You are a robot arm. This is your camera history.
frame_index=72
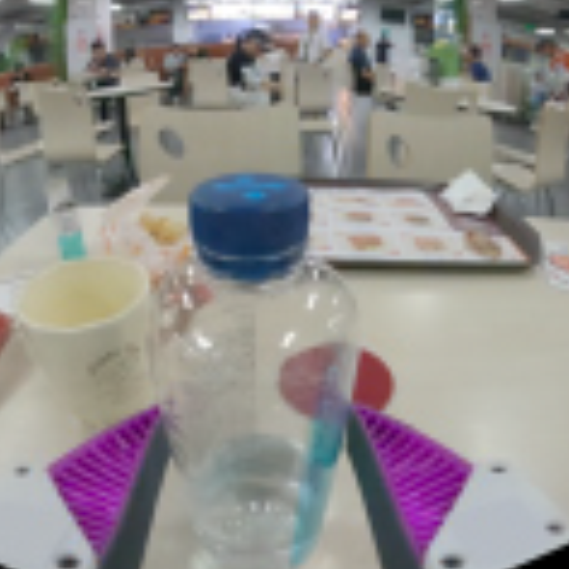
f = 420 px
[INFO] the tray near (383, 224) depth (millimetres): 573
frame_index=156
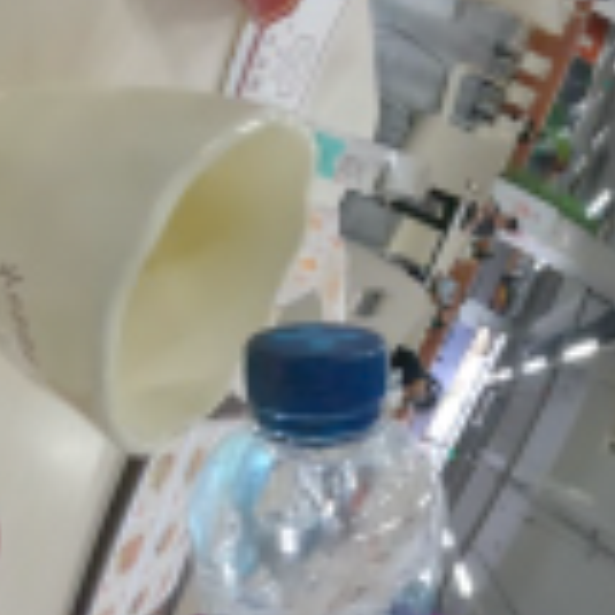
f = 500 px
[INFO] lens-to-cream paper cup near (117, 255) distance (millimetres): 84
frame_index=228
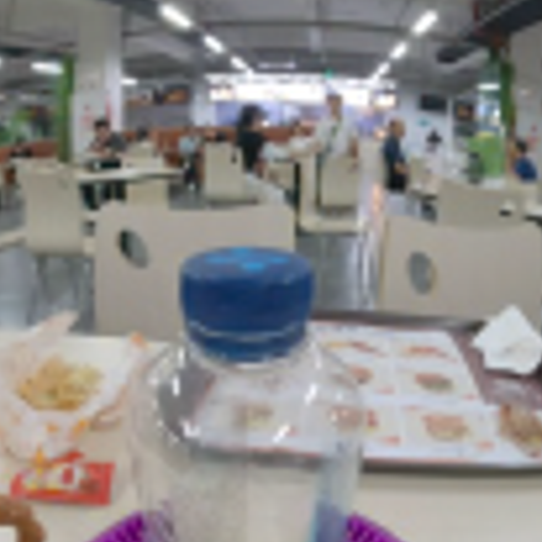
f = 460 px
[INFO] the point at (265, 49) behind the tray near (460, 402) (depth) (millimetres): 6761
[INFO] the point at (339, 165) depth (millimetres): 3164
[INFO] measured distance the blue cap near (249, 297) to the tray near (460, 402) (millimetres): 389
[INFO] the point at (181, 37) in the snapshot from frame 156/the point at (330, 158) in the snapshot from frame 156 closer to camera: point at (181, 37) in the snapshot from frame 156
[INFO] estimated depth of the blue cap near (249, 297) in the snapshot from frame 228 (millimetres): 87
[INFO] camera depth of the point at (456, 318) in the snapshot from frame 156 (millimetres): 7036
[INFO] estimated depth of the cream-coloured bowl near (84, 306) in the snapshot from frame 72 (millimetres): 292
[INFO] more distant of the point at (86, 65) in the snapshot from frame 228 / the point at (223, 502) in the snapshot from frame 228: point at (86, 65) in the snapshot from frame 228
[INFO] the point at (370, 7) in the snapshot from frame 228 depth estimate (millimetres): 5719
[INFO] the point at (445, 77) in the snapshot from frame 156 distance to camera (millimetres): 2380
